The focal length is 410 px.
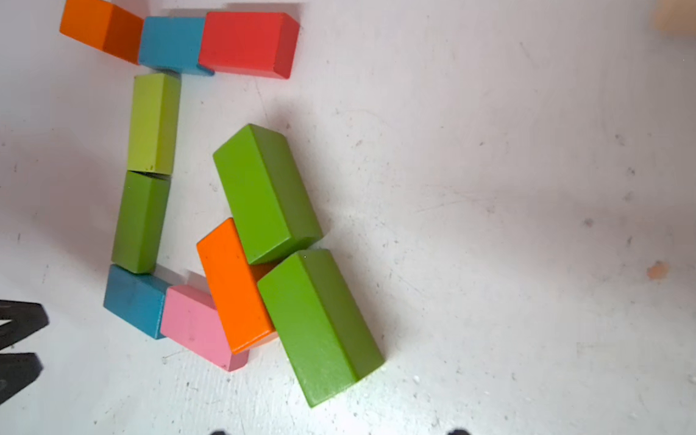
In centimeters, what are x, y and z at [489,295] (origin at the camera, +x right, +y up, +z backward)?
(6.0, -3.1, -17.6)

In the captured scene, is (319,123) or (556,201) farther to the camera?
(319,123)

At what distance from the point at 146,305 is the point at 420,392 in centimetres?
18.1

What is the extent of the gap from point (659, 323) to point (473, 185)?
0.082m

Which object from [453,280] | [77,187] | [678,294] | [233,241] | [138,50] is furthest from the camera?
[77,187]

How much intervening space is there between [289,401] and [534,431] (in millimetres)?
123

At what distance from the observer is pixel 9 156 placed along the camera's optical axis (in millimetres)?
386

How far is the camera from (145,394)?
0.923 feet

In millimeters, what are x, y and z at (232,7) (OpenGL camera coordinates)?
(-72, 122, -256)

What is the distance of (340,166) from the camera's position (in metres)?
0.213

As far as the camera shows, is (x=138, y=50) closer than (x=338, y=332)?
No

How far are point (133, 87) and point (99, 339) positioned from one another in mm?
177

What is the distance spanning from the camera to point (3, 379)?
20.8cm

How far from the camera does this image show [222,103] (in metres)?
0.257

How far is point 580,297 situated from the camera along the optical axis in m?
0.160

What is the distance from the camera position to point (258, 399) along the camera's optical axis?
0.234 metres

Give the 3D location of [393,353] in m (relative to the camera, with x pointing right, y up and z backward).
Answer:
(0.021, -0.061, -0.196)

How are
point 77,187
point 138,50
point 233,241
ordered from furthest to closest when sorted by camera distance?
point 77,187 → point 138,50 → point 233,241

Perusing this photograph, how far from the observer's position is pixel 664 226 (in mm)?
149

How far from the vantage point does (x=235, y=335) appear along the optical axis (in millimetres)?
206

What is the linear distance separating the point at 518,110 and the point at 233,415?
21.8 cm

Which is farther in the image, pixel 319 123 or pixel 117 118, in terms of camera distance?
pixel 117 118

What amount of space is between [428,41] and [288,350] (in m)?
0.150
